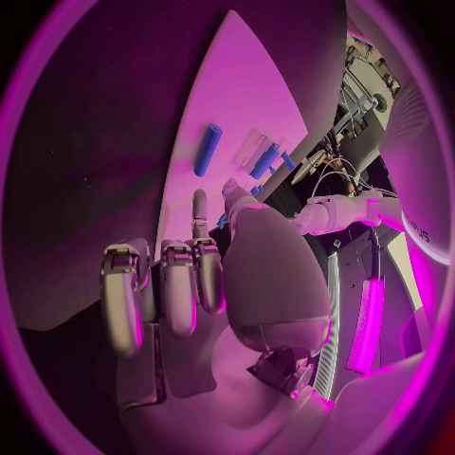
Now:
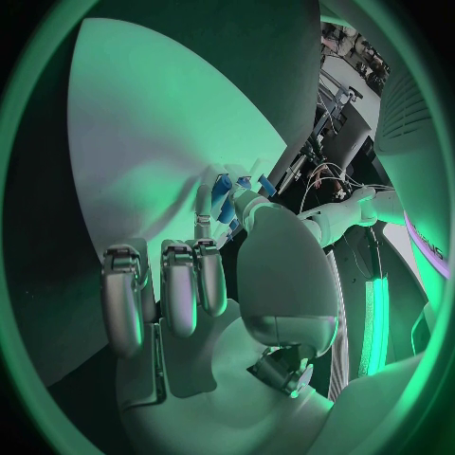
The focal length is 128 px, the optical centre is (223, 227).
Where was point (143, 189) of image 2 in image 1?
[216, 125]
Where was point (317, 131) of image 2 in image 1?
[337, 129]
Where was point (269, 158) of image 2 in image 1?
[292, 139]
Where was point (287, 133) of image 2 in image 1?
[309, 121]
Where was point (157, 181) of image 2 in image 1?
[225, 123]
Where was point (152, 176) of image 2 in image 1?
[223, 118]
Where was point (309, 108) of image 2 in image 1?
[331, 104]
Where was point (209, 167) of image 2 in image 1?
[254, 128]
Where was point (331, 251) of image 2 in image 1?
[335, 253]
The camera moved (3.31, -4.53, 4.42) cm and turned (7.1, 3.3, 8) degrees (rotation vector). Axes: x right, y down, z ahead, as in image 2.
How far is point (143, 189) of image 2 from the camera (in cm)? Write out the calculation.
Same point in image 1: (216, 125)
Lens distortion: too large to triangulate
Estimated depth ≈ 8.2 cm
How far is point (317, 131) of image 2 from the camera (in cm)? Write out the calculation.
Same point in image 1: (337, 129)
Lens distortion: too large to triangulate
Estimated depth ≈ 90.8 cm
